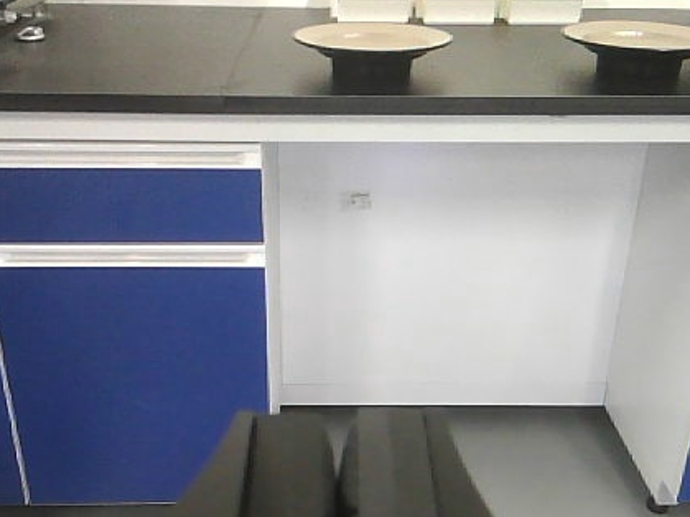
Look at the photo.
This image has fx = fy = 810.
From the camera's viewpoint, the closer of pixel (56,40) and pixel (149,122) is pixel (149,122).
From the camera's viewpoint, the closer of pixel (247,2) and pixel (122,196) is pixel (122,196).
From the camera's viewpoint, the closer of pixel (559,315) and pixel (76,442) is pixel (76,442).
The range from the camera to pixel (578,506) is 1.44 m.
